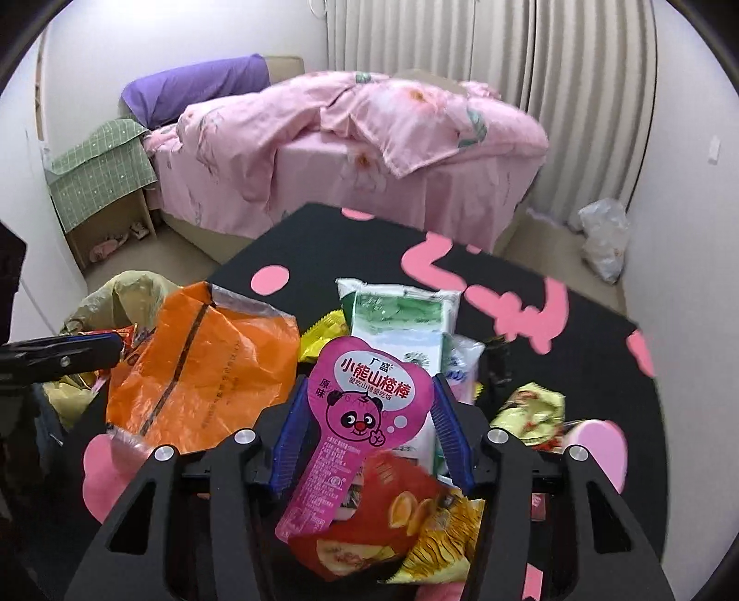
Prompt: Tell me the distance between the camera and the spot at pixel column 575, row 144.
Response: 130 cm.

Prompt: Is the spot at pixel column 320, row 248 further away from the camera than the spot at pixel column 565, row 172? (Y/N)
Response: N.

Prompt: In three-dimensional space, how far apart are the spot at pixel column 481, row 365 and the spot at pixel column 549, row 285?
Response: 18 cm.

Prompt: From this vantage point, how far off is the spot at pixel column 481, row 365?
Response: 21 cm.

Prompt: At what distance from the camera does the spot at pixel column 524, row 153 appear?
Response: 49 cm.

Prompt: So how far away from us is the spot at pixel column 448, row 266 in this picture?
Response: 31 cm.

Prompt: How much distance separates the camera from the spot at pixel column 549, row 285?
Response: 31 cm.

